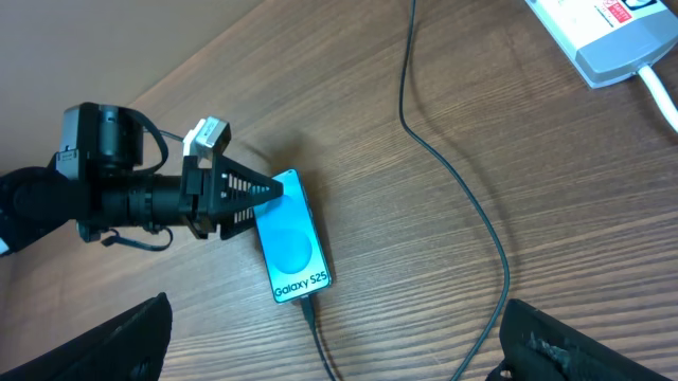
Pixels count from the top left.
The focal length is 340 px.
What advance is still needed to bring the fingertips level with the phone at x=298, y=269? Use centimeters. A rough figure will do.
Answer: 22 cm
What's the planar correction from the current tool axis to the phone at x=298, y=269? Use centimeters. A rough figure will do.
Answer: left 4 cm / down 16 cm
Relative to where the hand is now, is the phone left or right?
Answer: left
